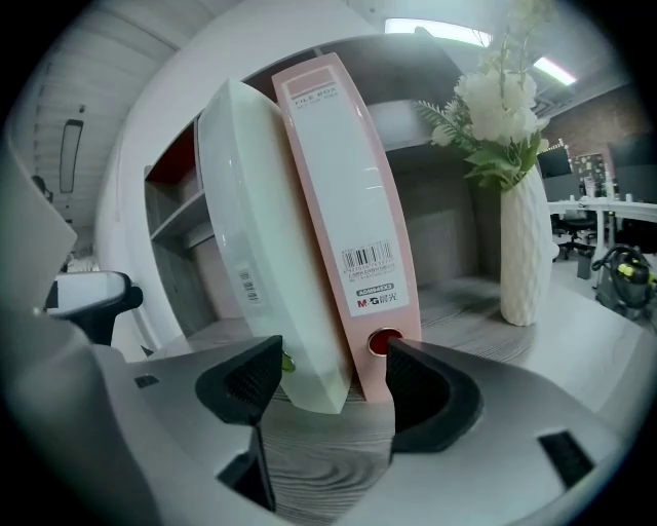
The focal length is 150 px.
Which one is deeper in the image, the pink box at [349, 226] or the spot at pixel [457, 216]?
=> The spot at pixel [457, 216]
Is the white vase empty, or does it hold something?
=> The white vase holds flowers and greenery.
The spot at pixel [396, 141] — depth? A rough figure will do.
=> 0.17 m
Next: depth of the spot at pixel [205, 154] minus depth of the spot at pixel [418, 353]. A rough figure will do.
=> 0.03 m
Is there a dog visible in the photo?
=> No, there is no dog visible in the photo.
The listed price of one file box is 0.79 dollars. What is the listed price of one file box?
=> 0.79 dollars
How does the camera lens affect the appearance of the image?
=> Strong fisheye distortion with dark corners
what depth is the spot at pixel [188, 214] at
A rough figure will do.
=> 0.30 m
